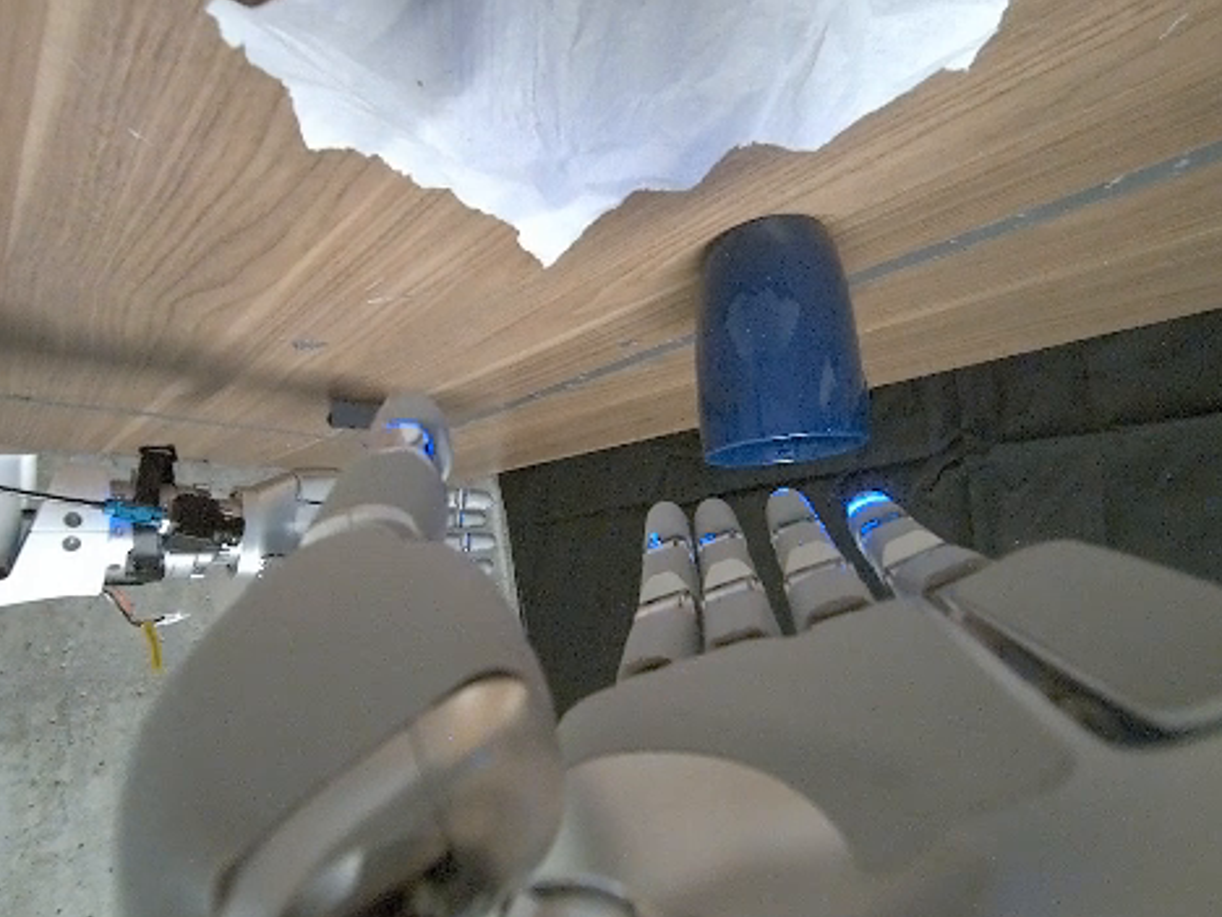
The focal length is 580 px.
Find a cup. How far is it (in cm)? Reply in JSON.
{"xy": [782, 335], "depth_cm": 27.9}
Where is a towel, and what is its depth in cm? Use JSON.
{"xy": [607, 90], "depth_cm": 20.1}
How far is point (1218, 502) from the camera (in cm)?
50.0
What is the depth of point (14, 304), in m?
0.336
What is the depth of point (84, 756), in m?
0.673
